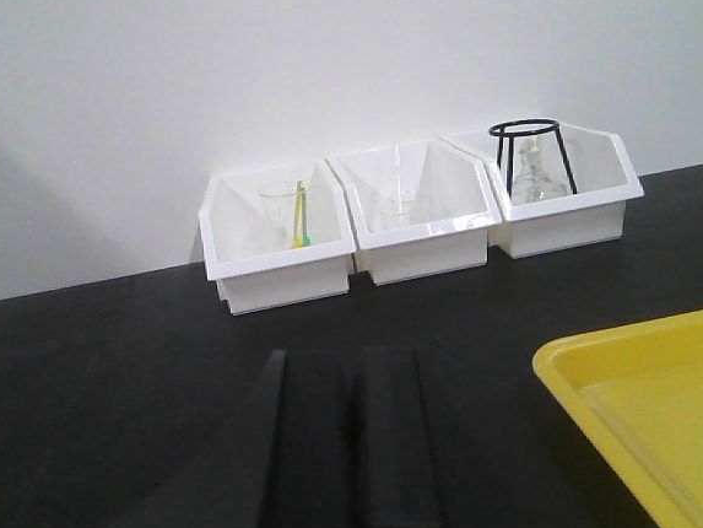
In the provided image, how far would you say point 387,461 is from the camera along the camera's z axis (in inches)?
3.26

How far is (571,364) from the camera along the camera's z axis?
0.432m

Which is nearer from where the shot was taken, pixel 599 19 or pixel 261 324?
pixel 261 324

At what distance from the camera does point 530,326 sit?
1.773 feet

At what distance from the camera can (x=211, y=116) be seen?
0.773 m

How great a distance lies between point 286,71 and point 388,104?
0.467ft

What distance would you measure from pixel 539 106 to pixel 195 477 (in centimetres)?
85.4

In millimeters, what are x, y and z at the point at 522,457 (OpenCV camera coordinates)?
(107, 121, 386)

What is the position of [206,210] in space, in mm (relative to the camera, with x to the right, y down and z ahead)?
(-153, -56, 637)

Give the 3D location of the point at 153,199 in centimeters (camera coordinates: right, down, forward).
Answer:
(-26.1, -8.5, 79.7)

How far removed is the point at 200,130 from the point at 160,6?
0.153m

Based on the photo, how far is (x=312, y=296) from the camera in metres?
0.653

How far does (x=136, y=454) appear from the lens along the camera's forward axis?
1.476ft

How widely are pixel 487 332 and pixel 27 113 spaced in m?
0.605

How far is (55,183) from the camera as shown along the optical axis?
0.769 m

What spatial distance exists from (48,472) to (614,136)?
2.096 feet

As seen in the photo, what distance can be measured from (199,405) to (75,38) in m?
0.489

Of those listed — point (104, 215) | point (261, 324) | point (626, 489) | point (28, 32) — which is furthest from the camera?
point (104, 215)

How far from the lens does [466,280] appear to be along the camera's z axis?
25.46 inches

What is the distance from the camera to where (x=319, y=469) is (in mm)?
83

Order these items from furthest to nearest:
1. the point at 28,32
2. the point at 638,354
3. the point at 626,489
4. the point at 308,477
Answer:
the point at 28,32
the point at 638,354
the point at 626,489
the point at 308,477

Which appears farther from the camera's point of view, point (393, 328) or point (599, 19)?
point (599, 19)

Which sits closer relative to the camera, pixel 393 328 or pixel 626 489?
pixel 626 489
